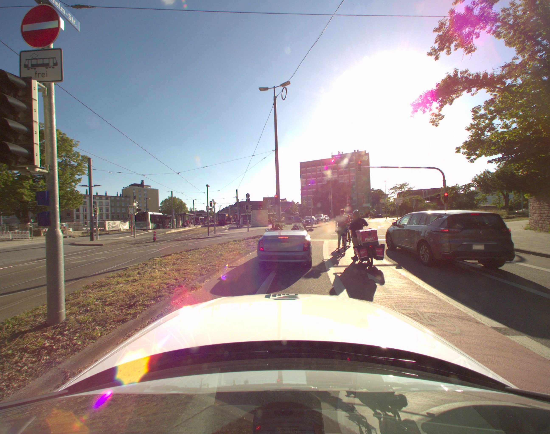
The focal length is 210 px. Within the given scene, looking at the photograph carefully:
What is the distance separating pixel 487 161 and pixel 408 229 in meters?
12.1

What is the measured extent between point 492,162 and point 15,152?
69.1 feet

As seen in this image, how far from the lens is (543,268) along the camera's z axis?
564 centimetres

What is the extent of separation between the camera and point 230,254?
7.83 m

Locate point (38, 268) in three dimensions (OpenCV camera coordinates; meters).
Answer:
(-8.70, 1.89, 7.44)

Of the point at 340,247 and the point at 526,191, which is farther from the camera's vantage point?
the point at 526,191

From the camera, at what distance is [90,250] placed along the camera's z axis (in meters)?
12.3

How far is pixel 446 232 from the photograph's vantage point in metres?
5.53

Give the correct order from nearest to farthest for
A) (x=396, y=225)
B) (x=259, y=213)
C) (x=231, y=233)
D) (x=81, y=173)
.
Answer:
(x=396, y=225)
(x=231, y=233)
(x=259, y=213)
(x=81, y=173)

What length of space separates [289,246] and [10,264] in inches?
473

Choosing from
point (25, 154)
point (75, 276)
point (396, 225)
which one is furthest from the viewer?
point (396, 225)

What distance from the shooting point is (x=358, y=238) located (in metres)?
6.56

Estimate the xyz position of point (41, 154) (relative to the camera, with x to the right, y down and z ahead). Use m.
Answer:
(-2.97, -0.76, 2.57)

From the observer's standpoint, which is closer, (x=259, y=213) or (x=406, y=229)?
(x=406, y=229)

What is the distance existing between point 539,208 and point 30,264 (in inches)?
1094

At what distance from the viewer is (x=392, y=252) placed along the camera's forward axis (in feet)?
27.1

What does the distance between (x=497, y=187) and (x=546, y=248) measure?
8.78m

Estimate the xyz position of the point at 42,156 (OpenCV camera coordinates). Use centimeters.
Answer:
(-299, -74, 260)

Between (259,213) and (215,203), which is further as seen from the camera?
(259,213)

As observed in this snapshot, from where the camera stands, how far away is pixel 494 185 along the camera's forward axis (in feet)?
47.3

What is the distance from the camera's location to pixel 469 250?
5.27 meters

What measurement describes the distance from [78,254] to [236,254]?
379 inches

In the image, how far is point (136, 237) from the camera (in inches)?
828
